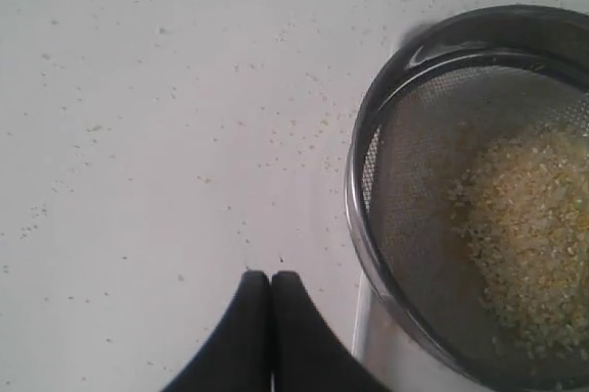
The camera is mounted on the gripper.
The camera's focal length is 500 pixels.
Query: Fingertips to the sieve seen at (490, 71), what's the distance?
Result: approximately 262 millimetres
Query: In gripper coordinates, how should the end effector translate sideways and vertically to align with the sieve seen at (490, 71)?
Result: 141 millimetres to the right, 20 millimetres up
